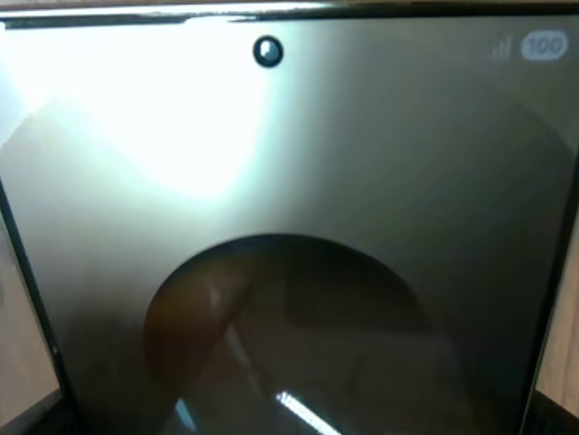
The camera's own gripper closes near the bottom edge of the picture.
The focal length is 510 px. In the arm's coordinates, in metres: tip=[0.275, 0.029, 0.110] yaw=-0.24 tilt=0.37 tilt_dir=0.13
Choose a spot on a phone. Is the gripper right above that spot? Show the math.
Phone: pixel (286, 171)
Where the gripper would land: (304, 418)
Error right in the image ≈ -0.007 m
Error up in the image ≈ 0.049 m
Image right, in the arm's axes = (cos(yaw), sin(yaw)) = (cos(-0.24), sin(-0.24)) = (0.971, -0.238)
Image up, in the arm's axes = (-sin(yaw), cos(yaw)) = (0.238, 0.971)
Move = error right * image right + error up * image up = -0.007 * (0.971, -0.238) + 0.049 * (0.238, 0.971) = (0.005, 0.049) m
Goal = tip + move = (0.275, 0.029) + (0.005, 0.049) = (0.280, 0.078) m
Distance to move = sqrt(0.005^2 + 0.049^2) = 0.049 m
Lined up (within 0.02 m)? 0.049 >= 0.02, so no
